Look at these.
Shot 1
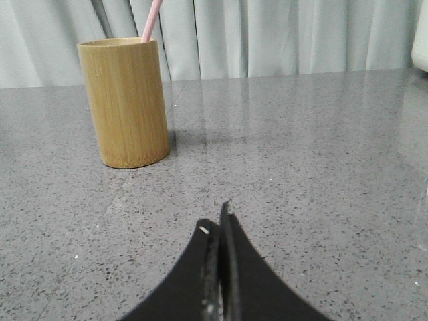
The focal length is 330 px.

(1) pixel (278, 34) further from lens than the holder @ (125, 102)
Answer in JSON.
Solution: {"estimate": true}
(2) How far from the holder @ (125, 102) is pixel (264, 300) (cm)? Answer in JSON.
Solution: {"estimate_cm": 29.6}
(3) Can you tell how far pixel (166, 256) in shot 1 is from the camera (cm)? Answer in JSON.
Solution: {"estimate_cm": 23.5}
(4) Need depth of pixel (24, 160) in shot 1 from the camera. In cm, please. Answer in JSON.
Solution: {"estimate_cm": 40.8}
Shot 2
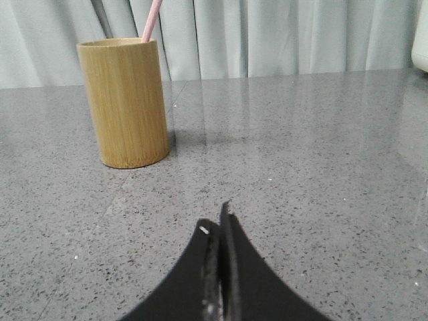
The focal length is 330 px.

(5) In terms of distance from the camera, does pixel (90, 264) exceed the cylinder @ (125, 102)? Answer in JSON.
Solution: {"estimate": false}
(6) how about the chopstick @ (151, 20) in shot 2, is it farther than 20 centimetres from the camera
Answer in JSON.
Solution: {"estimate": true}
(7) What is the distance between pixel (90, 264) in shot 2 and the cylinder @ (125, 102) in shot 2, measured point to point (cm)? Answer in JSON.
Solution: {"estimate_cm": 16.4}
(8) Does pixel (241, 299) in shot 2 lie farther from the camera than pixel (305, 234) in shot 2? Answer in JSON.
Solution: {"estimate": false}
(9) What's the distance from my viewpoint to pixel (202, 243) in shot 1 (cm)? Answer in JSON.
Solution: {"estimate_cm": 9.3}
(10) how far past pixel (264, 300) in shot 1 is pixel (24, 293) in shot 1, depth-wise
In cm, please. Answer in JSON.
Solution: {"estimate_cm": 14.6}
